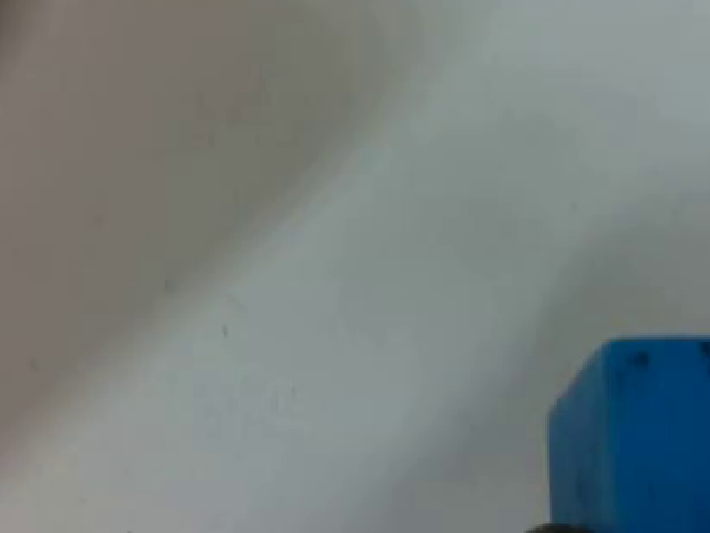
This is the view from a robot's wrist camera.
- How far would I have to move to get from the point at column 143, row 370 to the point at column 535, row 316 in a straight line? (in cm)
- Around 8.7 cm.
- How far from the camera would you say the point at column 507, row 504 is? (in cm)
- Around 22.3 cm.
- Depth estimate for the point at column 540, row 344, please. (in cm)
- Around 23.3 cm.
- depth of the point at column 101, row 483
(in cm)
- Around 22.4 cm.
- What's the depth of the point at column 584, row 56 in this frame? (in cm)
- Around 25.2 cm.
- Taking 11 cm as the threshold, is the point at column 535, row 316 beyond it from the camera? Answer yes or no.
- Yes.
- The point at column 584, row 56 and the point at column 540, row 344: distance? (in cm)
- Around 7.1 cm.
